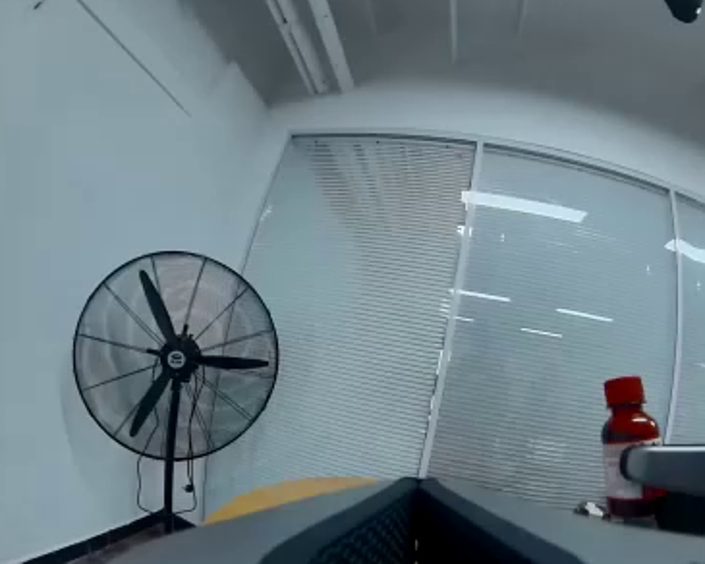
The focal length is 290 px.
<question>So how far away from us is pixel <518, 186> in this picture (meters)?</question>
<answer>roughly 1.258 meters</answer>
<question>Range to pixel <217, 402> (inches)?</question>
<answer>roughly 43.3 inches</answer>
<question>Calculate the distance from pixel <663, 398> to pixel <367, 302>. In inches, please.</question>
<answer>roughly 55.6 inches</answer>
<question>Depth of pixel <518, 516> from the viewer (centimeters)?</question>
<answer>roughly 5.7 centimeters</answer>
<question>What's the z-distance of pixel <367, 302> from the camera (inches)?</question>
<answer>roughly 50.9 inches</answer>
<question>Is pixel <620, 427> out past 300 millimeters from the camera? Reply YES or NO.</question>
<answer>NO</answer>
